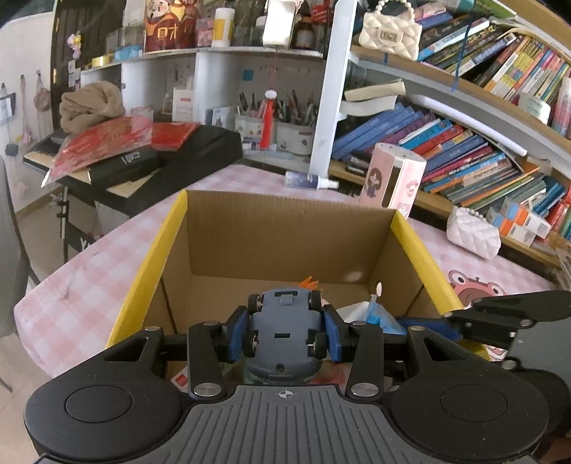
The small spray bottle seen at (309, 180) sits 56.7 cm from the camera.
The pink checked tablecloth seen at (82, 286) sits 27.0 cm from the camera.
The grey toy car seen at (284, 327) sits 12.0 cm from the camera.
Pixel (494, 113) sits 45.4 cm from the camera.
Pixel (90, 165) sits 52.5 cm from the camera.
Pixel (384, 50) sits 42.0 cm from the camera.
